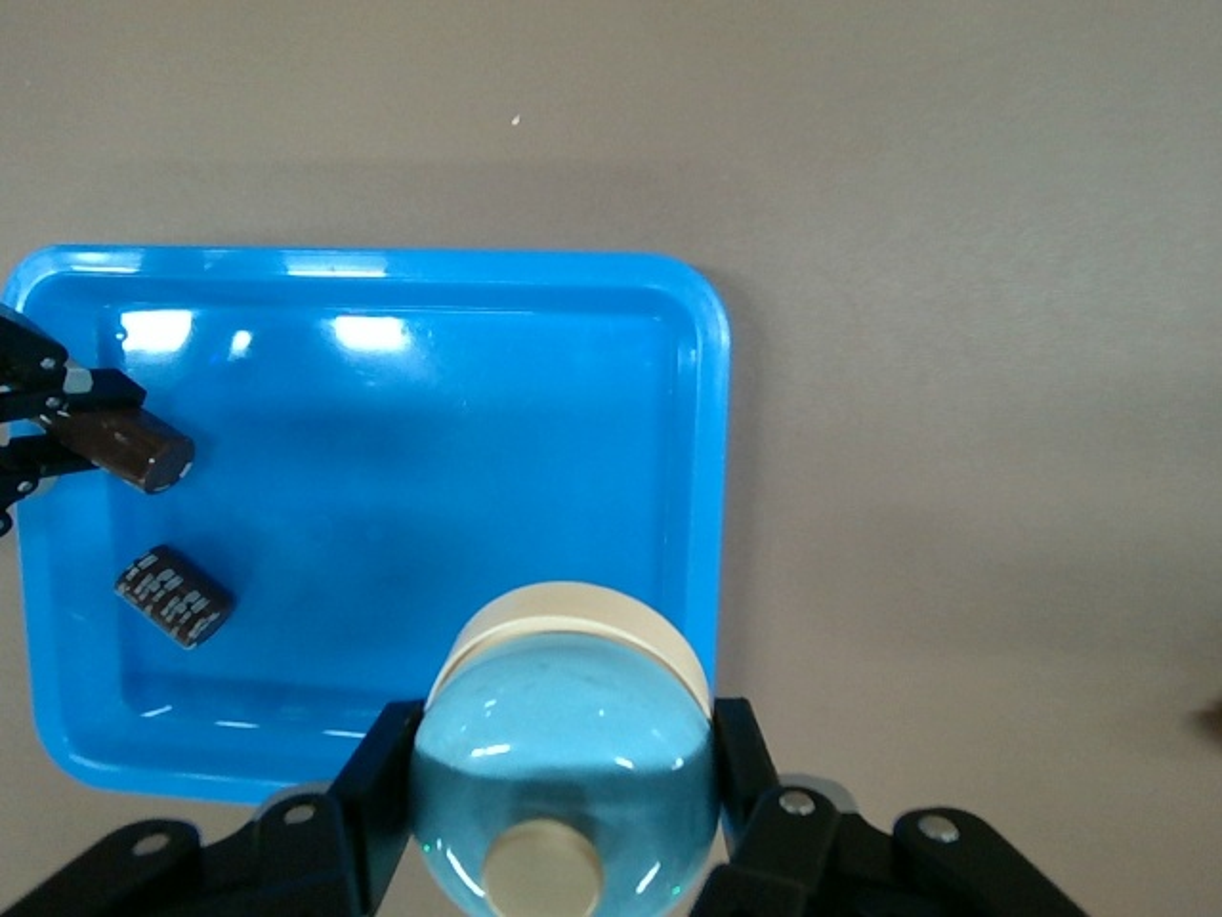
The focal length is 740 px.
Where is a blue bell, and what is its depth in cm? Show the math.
Position in the image: (569, 761)
Opposite edges: (415, 748), (713, 748)
Apparent span = 713 − 415 = 298 px
Physical span ≈ 5.3 cm
Distance from the camera = focal length × physical span ÷ apparent span = 740 × 5.3 ÷ 298 = 13.2 cm
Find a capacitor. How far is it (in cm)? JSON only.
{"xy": [130, 447], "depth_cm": 32.3}
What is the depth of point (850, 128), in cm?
31.8
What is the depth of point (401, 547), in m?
0.36
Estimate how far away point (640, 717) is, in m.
0.13
